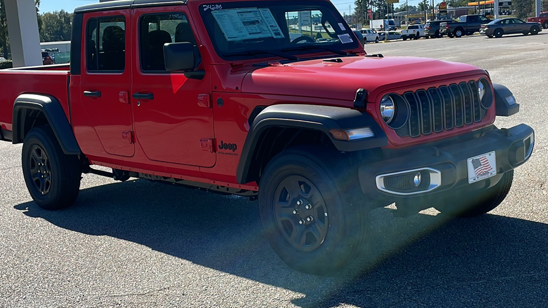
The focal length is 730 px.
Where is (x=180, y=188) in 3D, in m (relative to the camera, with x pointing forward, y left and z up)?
(8.00, 1.02, -0.38)

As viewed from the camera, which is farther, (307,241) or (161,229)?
(161,229)

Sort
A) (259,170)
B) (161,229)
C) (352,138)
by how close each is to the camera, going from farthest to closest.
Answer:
(161,229) → (259,170) → (352,138)

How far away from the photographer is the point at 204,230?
6240mm

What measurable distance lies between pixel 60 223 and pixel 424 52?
1305 inches

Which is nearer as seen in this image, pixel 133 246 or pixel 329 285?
pixel 329 285

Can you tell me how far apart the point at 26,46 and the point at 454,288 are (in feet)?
86.5

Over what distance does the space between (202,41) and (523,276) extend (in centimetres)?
286

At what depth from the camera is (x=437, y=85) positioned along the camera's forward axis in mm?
4928

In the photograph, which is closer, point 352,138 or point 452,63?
point 352,138

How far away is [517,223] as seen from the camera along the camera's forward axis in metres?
5.80

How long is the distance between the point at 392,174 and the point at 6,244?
11.6 feet

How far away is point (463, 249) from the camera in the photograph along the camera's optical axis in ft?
17.2

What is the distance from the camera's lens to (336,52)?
6102 millimetres

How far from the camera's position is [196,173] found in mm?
5738

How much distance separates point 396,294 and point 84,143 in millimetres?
3542

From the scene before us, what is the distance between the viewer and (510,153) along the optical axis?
16.5ft

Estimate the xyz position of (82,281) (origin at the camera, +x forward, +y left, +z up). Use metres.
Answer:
(5.16, 1.33, -0.89)

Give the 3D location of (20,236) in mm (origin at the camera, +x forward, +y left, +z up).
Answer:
(6422, 2195, -716)

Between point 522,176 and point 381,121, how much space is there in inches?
138

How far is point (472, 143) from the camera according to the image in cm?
491

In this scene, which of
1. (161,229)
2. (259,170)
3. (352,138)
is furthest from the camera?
(161,229)

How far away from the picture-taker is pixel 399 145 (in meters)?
4.67
